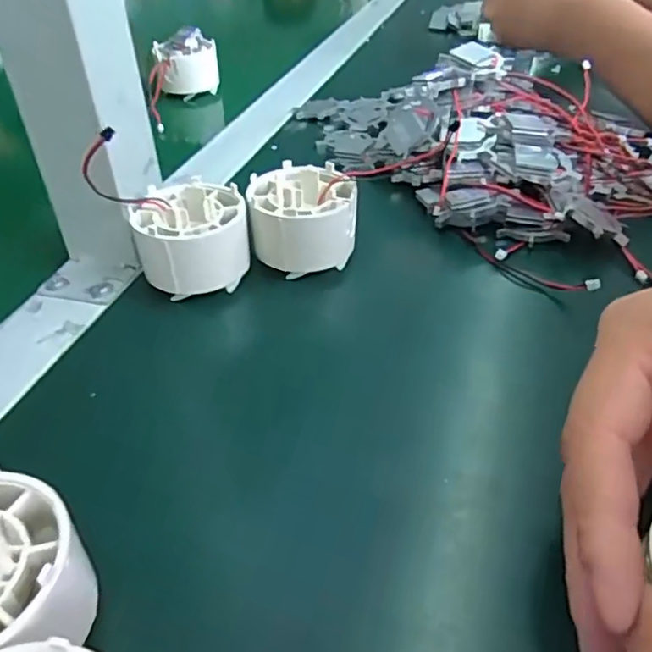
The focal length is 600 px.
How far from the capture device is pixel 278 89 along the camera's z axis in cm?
53.8

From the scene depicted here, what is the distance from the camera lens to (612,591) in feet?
0.431

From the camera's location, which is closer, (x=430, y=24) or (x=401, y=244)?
(x=401, y=244)

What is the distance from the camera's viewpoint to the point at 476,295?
29.1cm

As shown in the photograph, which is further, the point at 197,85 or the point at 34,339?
the point at 197,85

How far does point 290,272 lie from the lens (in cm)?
28.9

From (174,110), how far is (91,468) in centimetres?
38.7

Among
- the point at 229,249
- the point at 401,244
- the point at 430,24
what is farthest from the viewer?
the point at 430,24

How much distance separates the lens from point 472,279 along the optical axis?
0.297m

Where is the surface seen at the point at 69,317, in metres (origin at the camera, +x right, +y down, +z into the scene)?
(-0.117, -0.004, 0.274)

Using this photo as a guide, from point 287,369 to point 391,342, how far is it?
52 millimetres

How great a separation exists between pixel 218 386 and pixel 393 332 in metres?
0.087

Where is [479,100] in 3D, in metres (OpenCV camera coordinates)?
(0.091, -0.133, 0.356)

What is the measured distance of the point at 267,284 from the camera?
0.954ft

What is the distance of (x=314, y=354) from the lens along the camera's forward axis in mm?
284

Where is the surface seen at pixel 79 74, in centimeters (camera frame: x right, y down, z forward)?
(-10.0, -10.1, 24.3)

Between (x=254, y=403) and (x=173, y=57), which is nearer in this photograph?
(x=254, y=403)

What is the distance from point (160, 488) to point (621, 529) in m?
0.169

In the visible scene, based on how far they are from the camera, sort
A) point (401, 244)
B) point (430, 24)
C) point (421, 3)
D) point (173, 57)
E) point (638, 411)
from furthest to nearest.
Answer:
1. point (421, 3)
2. point (430, 24)
3. point (173, 57)
4. point (401, 244)
5. point (638, 411)

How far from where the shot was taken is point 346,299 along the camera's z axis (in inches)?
11.61

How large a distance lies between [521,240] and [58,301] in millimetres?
231

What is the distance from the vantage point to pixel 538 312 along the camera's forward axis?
10.96 inches

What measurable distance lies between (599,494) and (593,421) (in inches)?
0.71
